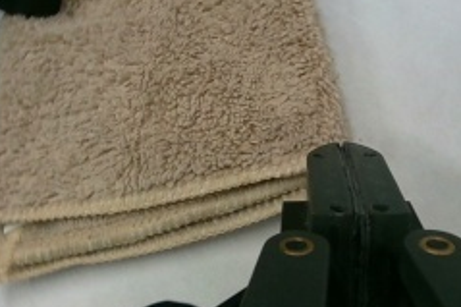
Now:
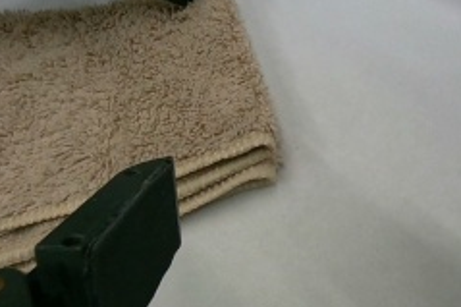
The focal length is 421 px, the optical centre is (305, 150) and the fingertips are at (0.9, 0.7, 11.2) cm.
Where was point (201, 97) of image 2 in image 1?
[253, 87]
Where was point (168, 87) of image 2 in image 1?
[215, 70]
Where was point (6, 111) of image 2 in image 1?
[32, 78]
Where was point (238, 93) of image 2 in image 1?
[297, 89]
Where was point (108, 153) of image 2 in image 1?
[138, 147]
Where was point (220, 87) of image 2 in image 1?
[276, 77]
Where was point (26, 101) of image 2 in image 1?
[50, 67]
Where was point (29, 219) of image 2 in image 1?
[51, 213]
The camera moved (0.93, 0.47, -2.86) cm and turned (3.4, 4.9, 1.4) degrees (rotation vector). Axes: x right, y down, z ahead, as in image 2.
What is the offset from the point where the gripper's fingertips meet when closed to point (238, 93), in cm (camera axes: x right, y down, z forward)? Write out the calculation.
Same point in image 1: (297, 89)
Lens distortion: too large to triangulate
Depth ≈ 16.4 cm
Right of the camera = (x − centre x) × depth ÷ focal length = (238 − 305) × 16.4 ÷ 421 = -2.6 cm
Down from the camera = (y − centre y) × depth ÷ focal length = (93 − 150) × 16.4 ÷ 421 = -2.2 cm
Offset = (right, down, depth) − fingertips = (-2.6, -2.2, 16.4) − (0.9, 0.7, 11.2) = (-3.5, -2.9, 5.2) cm
Is that point where the fingertips would close? no
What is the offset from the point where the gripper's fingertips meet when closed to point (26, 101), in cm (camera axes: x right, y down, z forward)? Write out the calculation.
Same point in image 1: (50, 67)
Lens distortion: small
Without the rotation = (50, 67) rotated by (-3.4, -4.9, -1.4) degrees = (-1, 96)
Parallax in x = -1 − 26 = -27 px
Pixels from centre = -1 − 305 = -306 px
Depth = (focal length × move right − pixels from centre × move ahead) ÷ parallax = (421 × 0.93 − (-306) × (-2.86)) ÷ (-27) = (391.53 − 875.16) ÷ (-27) = -483.63 ÷ (-27) = 17.9 cm
Right of the camera = (x − centre x) × depth ÷ focal length = (26 − 305) × 17.9 ÷ 421 = -11.9 cm
Down from the camera = (y − centre y) × depth ÷ focal length = (101 − 150) × 17.9 ÷ 421 = -2.1 cm
Offset = (right, down, depth) − fingertips = (-11.9, -2.1, 17.9) − (0.9, 0.7, 11.2) = (-12.8, -2.8, 6.7) cm
Is that point where the fingertips would close? no
